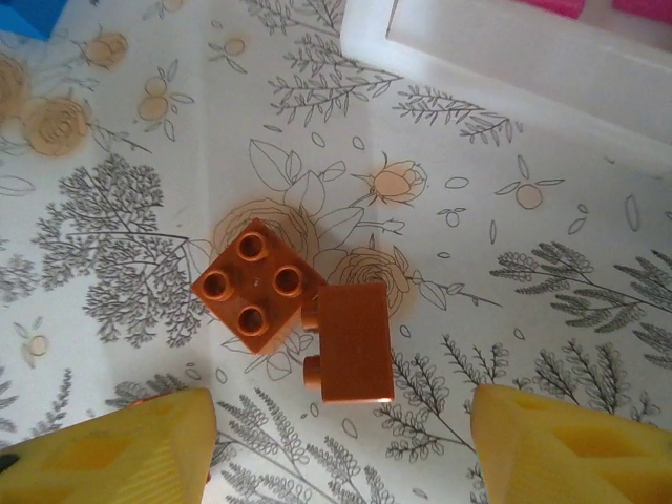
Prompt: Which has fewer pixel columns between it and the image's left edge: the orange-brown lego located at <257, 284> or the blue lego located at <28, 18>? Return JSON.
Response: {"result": "the blue lego"}

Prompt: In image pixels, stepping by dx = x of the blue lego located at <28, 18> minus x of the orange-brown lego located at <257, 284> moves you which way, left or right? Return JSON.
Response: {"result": "left"}

